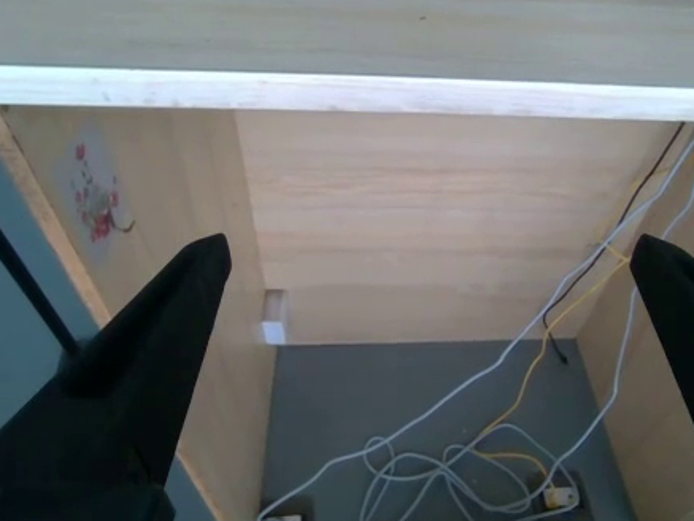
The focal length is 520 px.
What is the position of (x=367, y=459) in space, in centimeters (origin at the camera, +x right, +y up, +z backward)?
(4.8, -42.0, -111.1)

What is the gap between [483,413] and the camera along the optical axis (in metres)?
1.164

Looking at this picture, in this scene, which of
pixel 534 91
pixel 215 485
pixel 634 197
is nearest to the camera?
pixel 534 91

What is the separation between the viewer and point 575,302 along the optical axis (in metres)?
1.169

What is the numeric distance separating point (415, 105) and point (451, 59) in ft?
0.104

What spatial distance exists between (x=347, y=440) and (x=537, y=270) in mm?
547

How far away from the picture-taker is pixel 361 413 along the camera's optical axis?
1173mm

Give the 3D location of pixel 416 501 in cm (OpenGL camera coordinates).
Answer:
(14.5, -49.0, -106.1)

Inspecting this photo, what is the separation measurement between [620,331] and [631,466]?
281 millimetres

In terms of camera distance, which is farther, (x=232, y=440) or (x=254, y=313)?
(x=254, y=313)

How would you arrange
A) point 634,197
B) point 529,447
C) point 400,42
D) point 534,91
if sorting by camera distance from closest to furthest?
point 534,91
point 400,42
point 634,197
point 529,447

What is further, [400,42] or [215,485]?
[215,485]

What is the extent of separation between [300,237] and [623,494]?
2.796ft

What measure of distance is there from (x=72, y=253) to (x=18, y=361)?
113.9 centimetres

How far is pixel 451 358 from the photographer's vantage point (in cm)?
125.2

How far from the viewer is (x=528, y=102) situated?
22.7 centimetres

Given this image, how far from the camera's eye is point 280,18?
27.1 centimetres

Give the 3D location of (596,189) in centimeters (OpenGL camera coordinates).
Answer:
(46.3, 13.1, -94.4)

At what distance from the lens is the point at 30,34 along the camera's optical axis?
0.249 meters

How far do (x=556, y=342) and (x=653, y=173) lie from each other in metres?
0.516

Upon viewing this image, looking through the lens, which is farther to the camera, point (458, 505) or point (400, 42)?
point (458, 505)

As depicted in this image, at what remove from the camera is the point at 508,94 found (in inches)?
8.85

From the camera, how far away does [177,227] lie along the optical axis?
1.831ft
